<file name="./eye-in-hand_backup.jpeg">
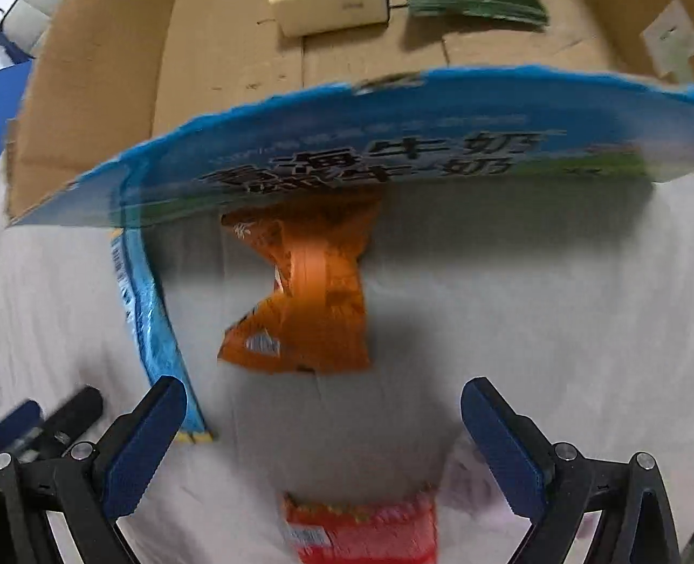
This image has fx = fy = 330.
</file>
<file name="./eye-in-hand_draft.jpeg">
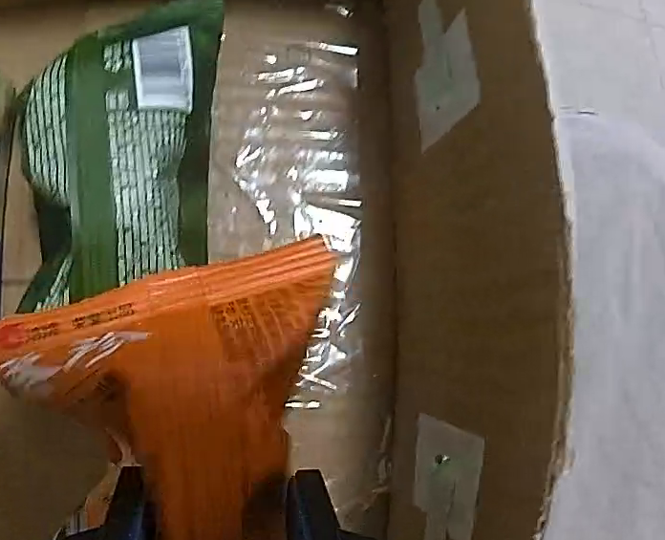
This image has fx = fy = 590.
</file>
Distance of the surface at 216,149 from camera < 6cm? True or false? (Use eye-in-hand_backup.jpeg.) false
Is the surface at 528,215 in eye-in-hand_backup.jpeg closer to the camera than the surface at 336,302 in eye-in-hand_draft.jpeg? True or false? true
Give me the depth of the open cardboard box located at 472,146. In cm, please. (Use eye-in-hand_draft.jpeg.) 15.2
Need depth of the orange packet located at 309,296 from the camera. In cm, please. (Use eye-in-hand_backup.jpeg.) 14.2
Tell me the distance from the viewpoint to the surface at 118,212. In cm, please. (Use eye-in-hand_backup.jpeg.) 12.9
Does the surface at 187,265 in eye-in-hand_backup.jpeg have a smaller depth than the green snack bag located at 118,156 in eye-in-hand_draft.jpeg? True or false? false
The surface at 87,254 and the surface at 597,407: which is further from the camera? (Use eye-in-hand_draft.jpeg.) surface at 597,407
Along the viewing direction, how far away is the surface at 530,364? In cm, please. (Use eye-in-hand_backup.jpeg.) 14.8
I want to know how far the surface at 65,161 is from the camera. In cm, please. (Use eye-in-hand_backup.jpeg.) 12.5
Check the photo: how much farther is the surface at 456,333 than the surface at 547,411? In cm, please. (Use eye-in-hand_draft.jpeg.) 4.7
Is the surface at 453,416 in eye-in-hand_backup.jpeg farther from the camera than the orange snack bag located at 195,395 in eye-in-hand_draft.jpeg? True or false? true
